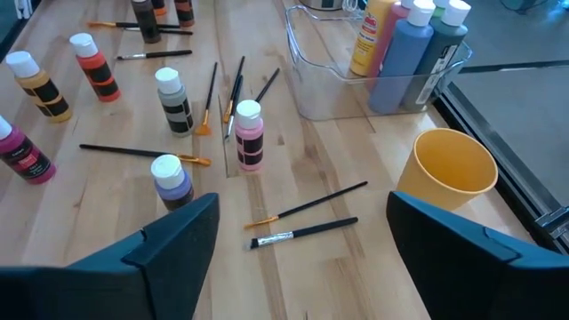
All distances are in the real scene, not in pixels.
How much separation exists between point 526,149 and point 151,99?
1969 mm

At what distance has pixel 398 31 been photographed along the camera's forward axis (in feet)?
1.23

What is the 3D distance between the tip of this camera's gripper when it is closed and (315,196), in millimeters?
266

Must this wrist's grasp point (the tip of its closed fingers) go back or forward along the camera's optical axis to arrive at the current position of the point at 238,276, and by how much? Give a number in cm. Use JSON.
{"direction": "forward", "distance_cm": 19.5}

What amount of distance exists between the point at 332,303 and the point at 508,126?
1.97 m

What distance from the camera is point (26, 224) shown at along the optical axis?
325 millimetres

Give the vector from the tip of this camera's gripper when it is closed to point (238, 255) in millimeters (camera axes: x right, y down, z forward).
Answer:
(-59, 89, 209)

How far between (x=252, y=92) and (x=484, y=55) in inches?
96.26

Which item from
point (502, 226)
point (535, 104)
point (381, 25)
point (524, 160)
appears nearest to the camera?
point (502, 226)

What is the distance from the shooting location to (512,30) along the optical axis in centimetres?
248.1

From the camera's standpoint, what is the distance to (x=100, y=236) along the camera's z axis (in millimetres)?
322

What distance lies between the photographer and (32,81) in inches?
14.46

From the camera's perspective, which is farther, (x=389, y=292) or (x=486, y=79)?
(x=486, y=79)

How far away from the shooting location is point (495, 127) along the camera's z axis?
171.5 cm

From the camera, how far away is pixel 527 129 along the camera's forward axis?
1.72m

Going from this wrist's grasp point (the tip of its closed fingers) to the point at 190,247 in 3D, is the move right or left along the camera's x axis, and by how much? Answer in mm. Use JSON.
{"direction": "left", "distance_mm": 36}

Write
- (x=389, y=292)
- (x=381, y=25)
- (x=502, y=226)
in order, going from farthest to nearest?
(x=381, y=25) → (x=502, y=226) → (x=389, y=292)

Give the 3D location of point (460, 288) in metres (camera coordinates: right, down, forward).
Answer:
(0.044, 0.032, 0.071)

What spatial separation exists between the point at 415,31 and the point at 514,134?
5.863ft

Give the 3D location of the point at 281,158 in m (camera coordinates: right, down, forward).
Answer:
(-0.002, 0.001, 0.405)

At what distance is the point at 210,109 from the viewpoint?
1.494 feet

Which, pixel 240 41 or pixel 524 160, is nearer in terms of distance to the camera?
pixel 240 41

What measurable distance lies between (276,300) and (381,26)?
0.41 meters

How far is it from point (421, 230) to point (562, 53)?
3205 mm

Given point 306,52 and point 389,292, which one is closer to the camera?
point 389,292

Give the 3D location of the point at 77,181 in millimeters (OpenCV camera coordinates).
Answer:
(-259, 30, 362)

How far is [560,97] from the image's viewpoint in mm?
1936
